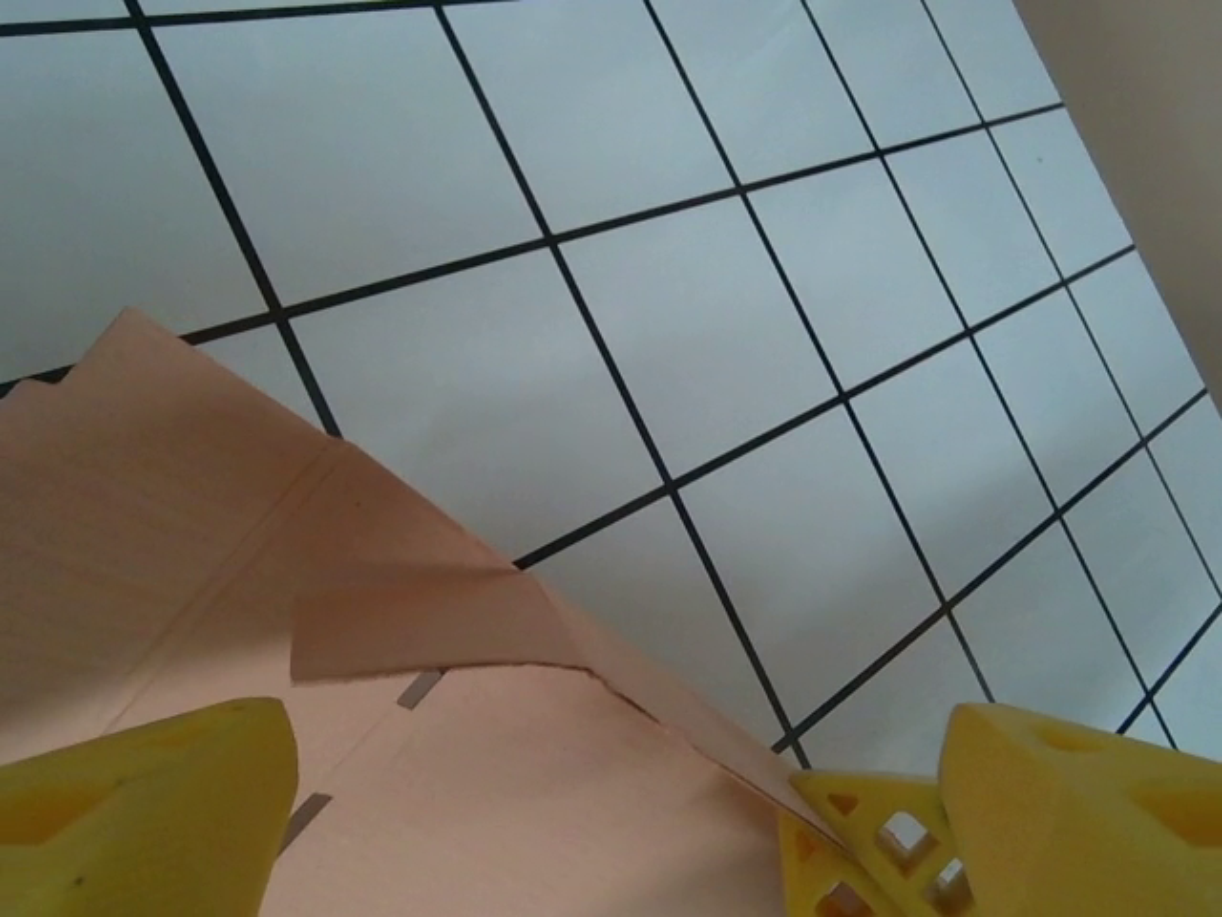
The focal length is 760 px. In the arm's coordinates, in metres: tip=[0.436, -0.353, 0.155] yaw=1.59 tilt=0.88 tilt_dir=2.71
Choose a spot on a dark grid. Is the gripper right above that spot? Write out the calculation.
Dark grid: pixel (548, 239)
Going straight down, the gripper lands at: (384, 718)
Gap right in the picture ≈ 0.043 m
Gap up in the picture ≈ 0.166 m
Picture right, in the arm's axes = (cos(yaw), sin(yaw)) = (cos(1.59), sin(1.59)) = (-0.019, 1.000)
Picture up, in the arm's axes = (-sin(yaw), cos(yaw)) = (-1.000, -0.019)
Move = gap right * picture right + gap up * picture up = 0.043 * (-0.019, 1.000) + 0.166 * (-1.000, -0.019) = (-0.167, 0.040) m
New position = tip + move = (0.436, -0.353) + (-0.167, 0.040) = (0.269, -0.313) m
Length of the move = sqrt((-0.167)^2 + 0.040^2) = 0.172 m
Lined up (within 0.02 m)? 0.172 >= 0.02, so no
